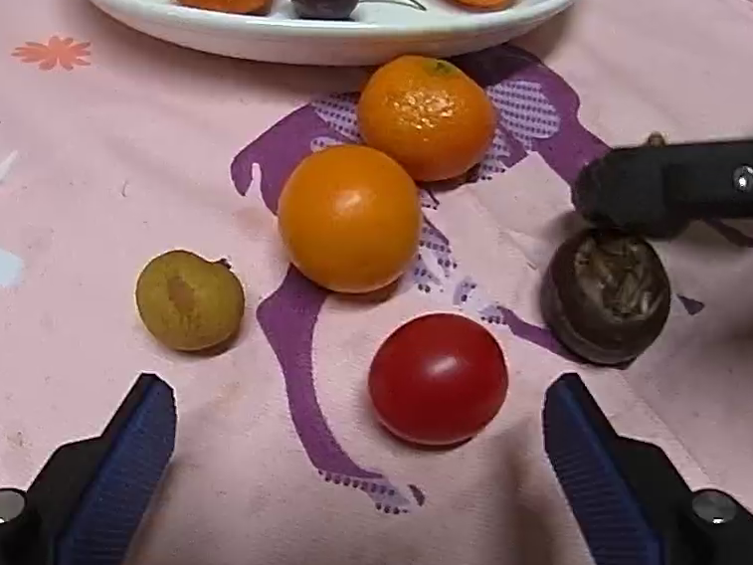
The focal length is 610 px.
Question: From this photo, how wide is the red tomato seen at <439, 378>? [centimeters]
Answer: Roughly 3.1 cm.

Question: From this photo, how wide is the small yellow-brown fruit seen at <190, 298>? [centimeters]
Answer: Roughly 2.8 cm.

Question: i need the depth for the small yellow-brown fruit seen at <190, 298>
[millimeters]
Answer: That's 138 mm.

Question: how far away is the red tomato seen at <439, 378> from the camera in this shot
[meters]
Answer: The camera is 0.125 m from the red tomato seen at <439, 378>.

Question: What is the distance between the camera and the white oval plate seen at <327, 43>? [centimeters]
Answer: It's about 18.7 cm away.

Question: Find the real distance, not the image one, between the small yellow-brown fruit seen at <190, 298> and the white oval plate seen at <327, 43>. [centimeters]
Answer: Looks like 9.4 cm.

